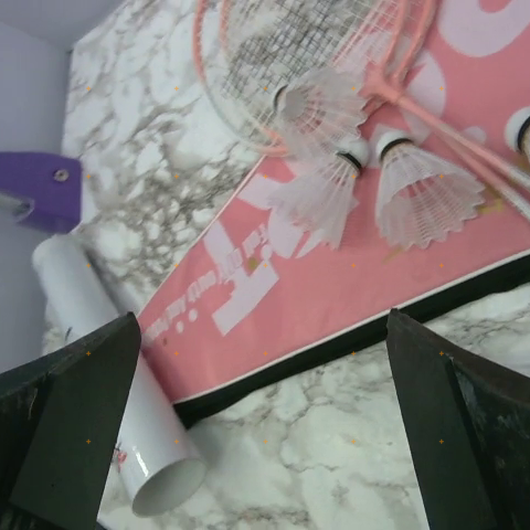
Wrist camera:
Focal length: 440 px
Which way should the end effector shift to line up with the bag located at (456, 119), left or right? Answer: My answer: right.
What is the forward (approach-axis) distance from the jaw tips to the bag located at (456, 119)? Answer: The bag located at (456, 119) is 173 millimeters ahead.
